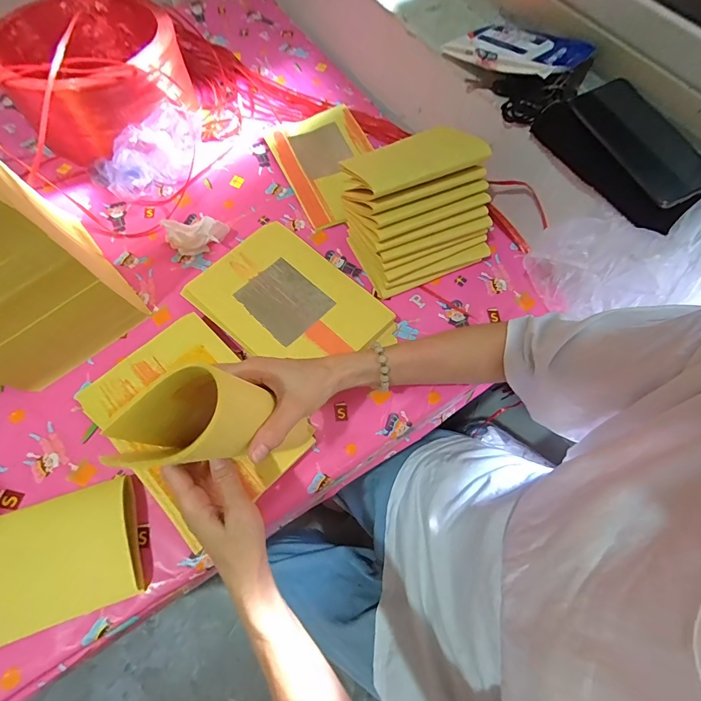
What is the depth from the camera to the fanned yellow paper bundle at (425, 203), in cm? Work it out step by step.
Opposite edges: (415, 133), (415, 287)
True size across the view ≈ 20.8 cm
Apparent size = 287 - 133 = 154 px
Focal length ≈ 360 px
Depth = focal length * true size / apparent size = 360 * 20.8 / 154 = 48.6 cm
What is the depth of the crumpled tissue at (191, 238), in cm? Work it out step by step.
Opposite edges: (165, 236), (230, 230)
True size across the view ≈ 9.4 cm
Apparent size = sqrt((230 - 165)^2 + (236 - 230)^2) = 65 px
Depth = focal length * true size / apparent size = 360 * 9.4 / 65 = 52.1 cm
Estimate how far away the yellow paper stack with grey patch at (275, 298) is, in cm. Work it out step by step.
Opposite edges: (257, 231), (393, 341)
True size across the view ≈ 23.4 cm
Apparent size = sqrt((393 - 257)^2 + (341 - 231)^2) = 175 px
Depth = focal length * true size / apparent size = 360 * 23.4 / 175 = 48.1 cm
